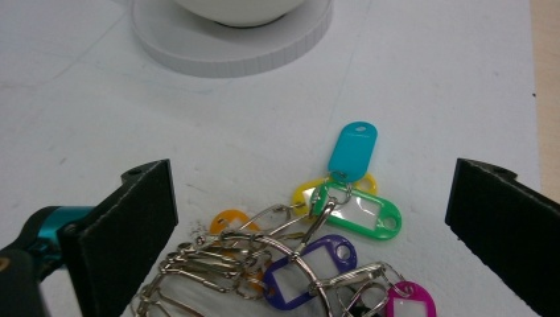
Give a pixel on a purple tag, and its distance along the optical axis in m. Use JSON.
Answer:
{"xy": [311, 263], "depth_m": 0.133}

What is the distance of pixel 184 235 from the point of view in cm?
15.2

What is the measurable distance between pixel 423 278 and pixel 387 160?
0.065 meters

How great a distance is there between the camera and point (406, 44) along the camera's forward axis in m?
0.218

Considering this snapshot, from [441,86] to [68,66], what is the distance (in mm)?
277

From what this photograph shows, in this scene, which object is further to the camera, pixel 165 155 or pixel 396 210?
pixel 165 155

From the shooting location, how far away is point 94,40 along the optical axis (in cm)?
23.5

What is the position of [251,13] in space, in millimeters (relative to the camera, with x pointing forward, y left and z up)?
(183, 18, 92)

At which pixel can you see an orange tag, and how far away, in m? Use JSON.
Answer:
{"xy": [227, 221], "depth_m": 0.147}

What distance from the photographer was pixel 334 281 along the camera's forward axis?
12.5cm

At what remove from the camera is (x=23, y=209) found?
163 millimetres

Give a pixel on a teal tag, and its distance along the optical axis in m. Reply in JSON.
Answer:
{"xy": [353, 151], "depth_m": 0.162}

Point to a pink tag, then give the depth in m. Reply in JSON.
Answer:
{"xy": [410, 300], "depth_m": 0.126}

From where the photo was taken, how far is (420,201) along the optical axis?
156mm

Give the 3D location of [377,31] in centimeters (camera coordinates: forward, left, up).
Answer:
(22.7, -7.7, 10.1)

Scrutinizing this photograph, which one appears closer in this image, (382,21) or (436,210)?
(436,210)

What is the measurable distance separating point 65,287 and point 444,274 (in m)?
0.185

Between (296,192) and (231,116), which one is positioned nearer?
(296,192)

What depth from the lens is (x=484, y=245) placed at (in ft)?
0.261

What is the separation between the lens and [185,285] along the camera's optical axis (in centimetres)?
13.9

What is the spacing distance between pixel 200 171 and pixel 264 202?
4.4 cm

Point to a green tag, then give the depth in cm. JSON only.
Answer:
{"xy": [359, 211], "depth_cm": 14.8}
